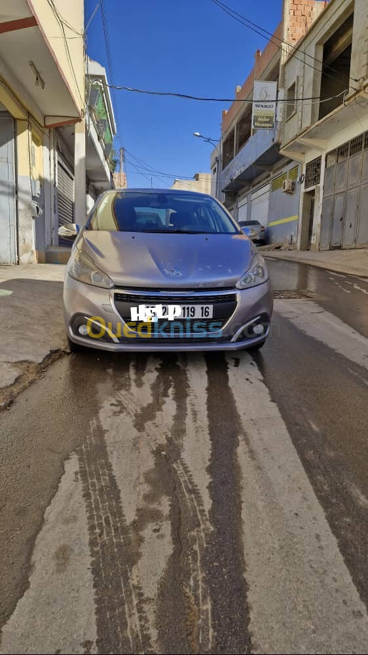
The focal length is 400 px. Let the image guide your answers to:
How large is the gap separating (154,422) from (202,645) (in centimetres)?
129

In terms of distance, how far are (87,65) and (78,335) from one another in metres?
13.0

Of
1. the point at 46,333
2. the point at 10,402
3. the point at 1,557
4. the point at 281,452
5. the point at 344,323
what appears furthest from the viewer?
the point at 344,323

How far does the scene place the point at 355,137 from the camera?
13.5 meters

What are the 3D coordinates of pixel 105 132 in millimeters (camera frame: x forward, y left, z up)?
(17703, 3498, 8707)

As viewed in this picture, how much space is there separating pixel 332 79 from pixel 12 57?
1460cm

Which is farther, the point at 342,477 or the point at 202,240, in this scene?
the point at 202,240

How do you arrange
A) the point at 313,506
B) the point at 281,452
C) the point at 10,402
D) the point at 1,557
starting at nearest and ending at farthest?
the point at 1,557 < the point at 313,506 < the point at 281,452 < the point at 10,402

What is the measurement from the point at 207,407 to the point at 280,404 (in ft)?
1.57

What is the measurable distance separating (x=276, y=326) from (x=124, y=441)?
278 centimetres

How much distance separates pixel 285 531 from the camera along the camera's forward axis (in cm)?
149

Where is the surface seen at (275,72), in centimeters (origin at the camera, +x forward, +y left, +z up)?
(2006, -463, 1292)

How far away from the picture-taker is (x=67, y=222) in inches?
501

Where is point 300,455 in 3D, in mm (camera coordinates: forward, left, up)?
(1988, -587, -643)

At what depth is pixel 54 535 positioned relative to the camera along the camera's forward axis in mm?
1470

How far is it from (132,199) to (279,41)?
739 inches

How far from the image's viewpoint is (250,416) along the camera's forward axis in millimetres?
2400

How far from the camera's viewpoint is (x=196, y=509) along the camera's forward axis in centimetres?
160

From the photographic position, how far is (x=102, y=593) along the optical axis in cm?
123

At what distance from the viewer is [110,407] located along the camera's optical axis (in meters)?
2.50

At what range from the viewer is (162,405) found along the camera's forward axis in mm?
2545

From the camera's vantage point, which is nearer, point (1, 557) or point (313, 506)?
point (1, 557)

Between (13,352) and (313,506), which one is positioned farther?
(13,352)
